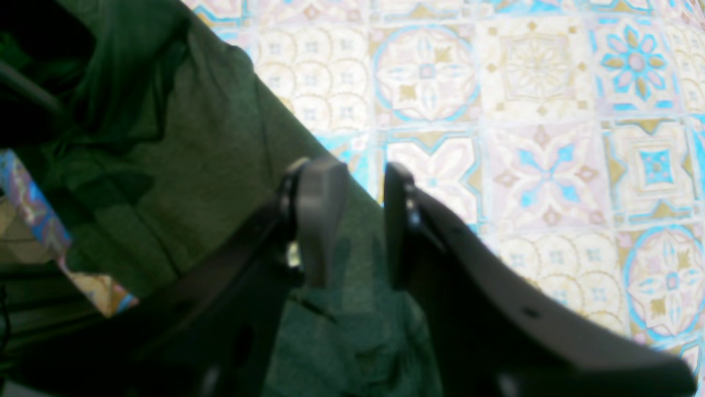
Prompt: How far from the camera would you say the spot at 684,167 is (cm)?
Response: 23.6 cm.

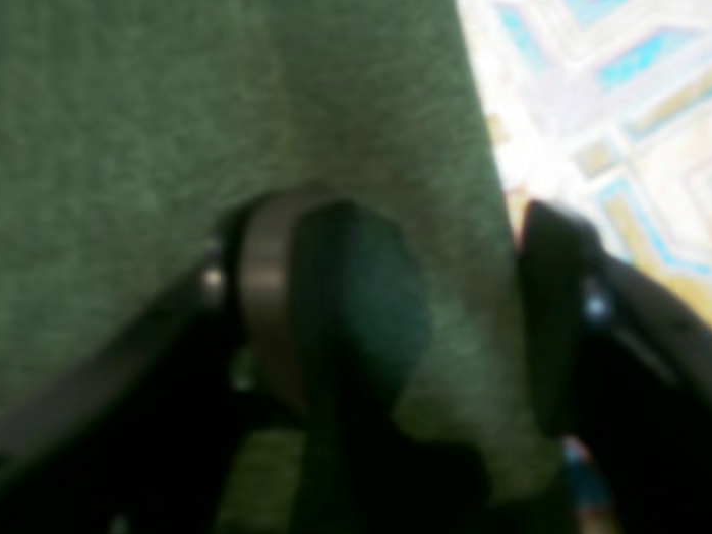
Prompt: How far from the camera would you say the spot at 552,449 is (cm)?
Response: 9.6 cm.

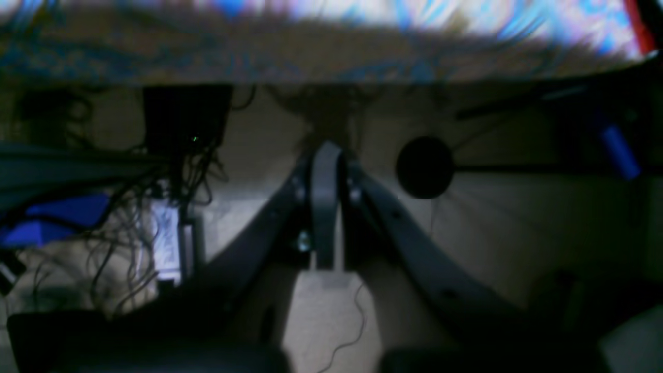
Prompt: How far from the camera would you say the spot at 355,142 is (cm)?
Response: 97.7 cm.

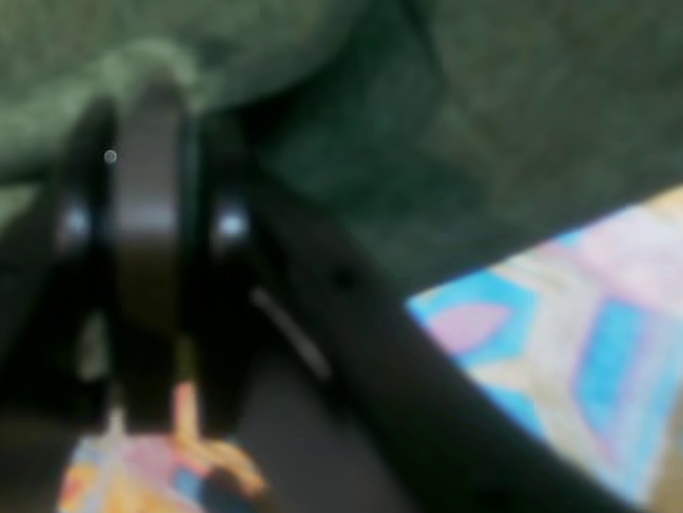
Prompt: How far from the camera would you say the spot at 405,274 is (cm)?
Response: 15.5 cm.

